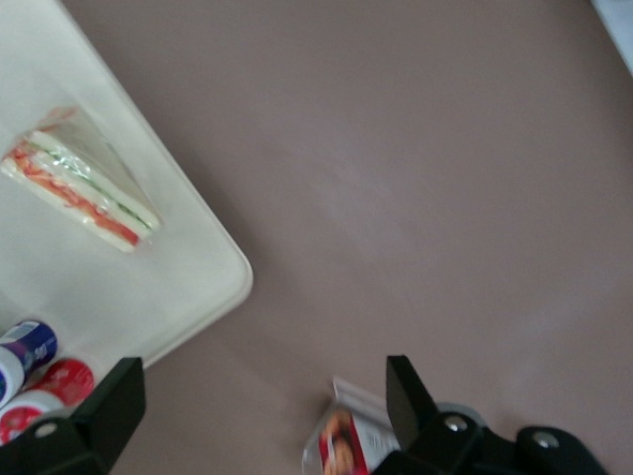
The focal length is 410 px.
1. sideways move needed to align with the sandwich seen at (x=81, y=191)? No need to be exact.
Left 17 cm.
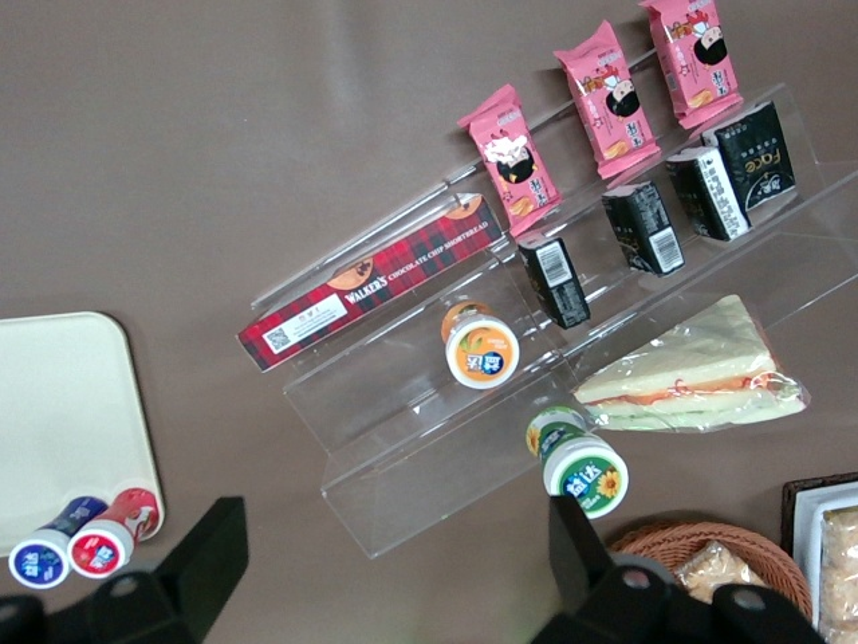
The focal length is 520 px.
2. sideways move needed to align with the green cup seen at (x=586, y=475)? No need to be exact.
Right 11 cm.
